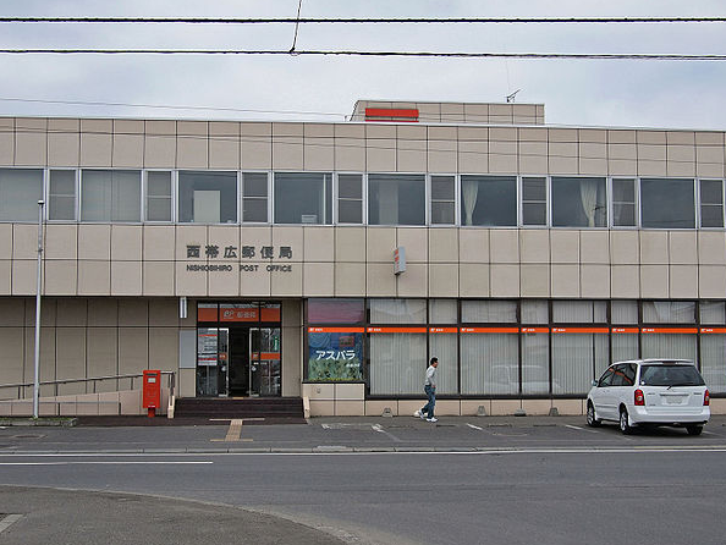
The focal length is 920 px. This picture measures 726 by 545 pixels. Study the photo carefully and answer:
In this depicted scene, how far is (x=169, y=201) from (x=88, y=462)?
12.1 m

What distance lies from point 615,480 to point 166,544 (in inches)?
318

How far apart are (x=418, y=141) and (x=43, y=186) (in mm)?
11308

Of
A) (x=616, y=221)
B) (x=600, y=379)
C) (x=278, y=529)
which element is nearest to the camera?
(x=278, y=529)

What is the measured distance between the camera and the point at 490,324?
93.2 ft

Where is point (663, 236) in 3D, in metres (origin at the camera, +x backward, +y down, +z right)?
(-28.77, -1.12, 9.38)

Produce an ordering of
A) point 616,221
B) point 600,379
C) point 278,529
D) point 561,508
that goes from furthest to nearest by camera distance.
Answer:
point 616,221 > point 600,379 > point 561,508 > point 278,529

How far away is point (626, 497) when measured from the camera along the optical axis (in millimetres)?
12616

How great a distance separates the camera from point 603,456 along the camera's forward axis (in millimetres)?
17964

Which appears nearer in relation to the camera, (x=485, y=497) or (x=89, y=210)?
(x=485, y=497)

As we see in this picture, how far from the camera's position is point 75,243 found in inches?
1064

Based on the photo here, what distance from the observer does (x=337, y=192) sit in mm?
27970

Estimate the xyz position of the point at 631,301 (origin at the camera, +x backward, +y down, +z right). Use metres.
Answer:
(-28.82, 0.90, 8.42)

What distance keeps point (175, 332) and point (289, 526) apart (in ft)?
63.3

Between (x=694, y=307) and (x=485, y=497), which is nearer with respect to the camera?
(x=485, y=497)

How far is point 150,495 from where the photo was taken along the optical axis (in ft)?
40.7

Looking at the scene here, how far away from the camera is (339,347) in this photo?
27.8 m

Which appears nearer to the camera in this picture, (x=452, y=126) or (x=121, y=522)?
(x=121, y=522)

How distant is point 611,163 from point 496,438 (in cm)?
1120

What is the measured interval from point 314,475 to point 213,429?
9196 mm

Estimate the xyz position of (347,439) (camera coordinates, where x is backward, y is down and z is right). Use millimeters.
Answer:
(-21365, 3906, -358)

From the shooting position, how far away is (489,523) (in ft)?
35.4

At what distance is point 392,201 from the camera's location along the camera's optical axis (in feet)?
92.7
